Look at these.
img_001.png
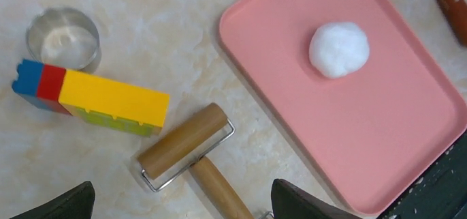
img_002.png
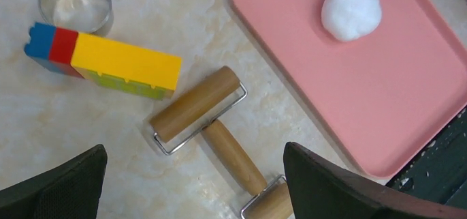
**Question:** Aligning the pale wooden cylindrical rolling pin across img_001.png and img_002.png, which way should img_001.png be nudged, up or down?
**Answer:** Up

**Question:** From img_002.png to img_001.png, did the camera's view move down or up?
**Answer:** Up

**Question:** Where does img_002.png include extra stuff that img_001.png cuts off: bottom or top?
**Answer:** Bottom

